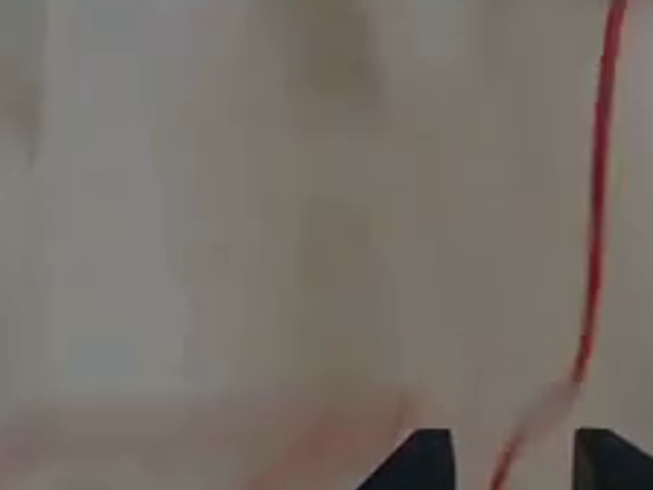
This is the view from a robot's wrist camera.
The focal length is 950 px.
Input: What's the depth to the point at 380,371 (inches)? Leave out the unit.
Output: 12.3
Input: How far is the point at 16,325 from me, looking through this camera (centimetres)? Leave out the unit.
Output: 32.3
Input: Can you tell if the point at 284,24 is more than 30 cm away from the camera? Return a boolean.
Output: true
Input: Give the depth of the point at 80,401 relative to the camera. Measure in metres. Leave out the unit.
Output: 0.307
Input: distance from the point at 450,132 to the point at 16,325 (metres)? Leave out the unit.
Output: 0.174
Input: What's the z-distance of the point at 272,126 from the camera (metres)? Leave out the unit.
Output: 0.373
